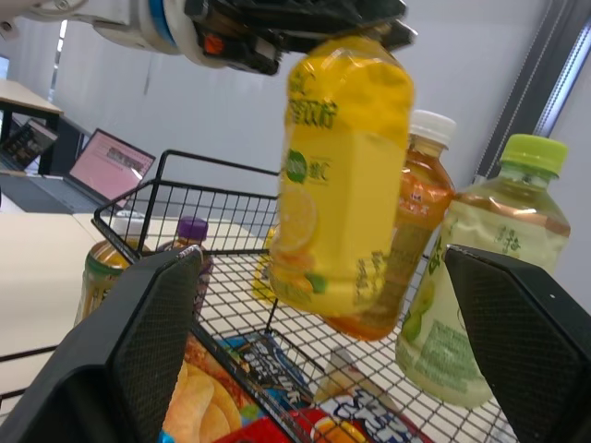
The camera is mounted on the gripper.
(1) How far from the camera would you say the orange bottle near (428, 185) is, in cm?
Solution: 21.2 cm.
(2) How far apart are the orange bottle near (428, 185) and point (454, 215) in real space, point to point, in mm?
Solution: 24 mm.
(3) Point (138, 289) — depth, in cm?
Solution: 7.1 cm.
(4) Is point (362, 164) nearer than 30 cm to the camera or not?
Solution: Yes.
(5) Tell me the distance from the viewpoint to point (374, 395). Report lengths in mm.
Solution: 282 mm.
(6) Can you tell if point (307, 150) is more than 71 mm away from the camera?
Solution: Yes.
